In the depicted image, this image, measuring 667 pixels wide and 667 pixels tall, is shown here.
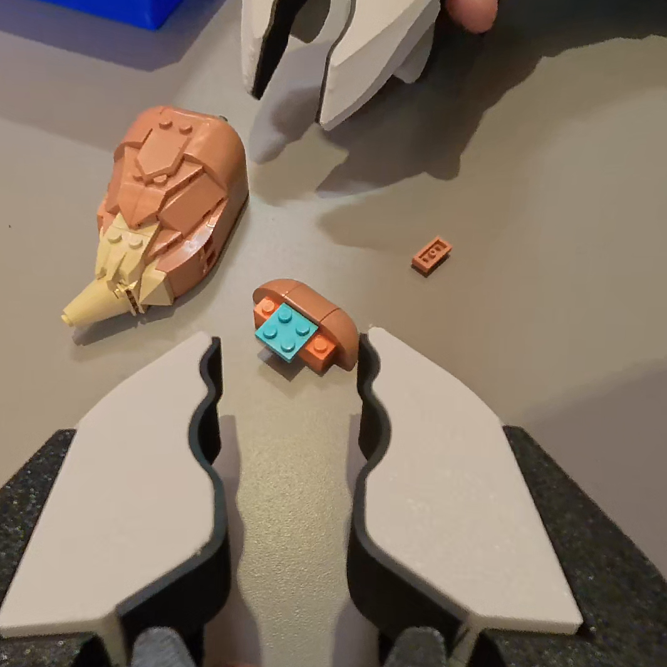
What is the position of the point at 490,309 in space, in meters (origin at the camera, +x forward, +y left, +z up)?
(0.203, -0.060, 0.008)

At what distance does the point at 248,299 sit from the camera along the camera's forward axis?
0.640ft

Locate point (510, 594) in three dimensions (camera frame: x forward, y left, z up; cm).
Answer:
(6.5, -2.3, -3.4)

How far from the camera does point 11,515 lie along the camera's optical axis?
0.229 ft

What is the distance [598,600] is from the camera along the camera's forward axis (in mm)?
65

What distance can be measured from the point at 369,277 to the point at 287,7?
0.11 metres

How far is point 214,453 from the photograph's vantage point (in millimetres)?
104

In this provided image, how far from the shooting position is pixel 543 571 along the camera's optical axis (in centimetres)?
6.8

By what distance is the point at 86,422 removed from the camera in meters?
0.09

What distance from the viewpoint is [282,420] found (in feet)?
0.56

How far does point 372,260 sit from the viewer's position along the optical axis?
210 millimetres

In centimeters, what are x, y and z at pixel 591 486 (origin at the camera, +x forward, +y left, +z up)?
(17.1, -8.4, -5.2)

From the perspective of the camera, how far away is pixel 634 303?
0.21 meters
